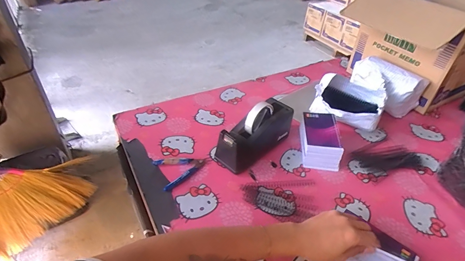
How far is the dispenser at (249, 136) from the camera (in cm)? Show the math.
Edges: (218, 162), (289, 106)
Actual size across the view ≈ 21.4 cm
Apparent size = √((289 − 218)² + (162 − 106)²) = 90 px
Focal length ≈ 290 px
Depth = focal length × actual size ÷ apparent size = 290 × 21.4 ÷ 90 = 69.0 cm
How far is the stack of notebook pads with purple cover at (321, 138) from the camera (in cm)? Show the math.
Edges: (322, 113), (322, 170)
Actual size across the view ≈ 14.1 cm
Apparent size = 170 − 113 = 57 px
Depth = focal length × actual size ÷ apparent size = 290 × 14.1 ÷ 57 = 71.7 cm
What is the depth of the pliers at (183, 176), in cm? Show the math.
Edges: (152, 162), (206, 162)
Actual size across the view ≈ 12.3 cm
Apparent size = 206 − 152 = 54 px
Depth = focal length × actual size ÷ apparent size = 290 × 12.3 ÷ 54 = 66.1 cm
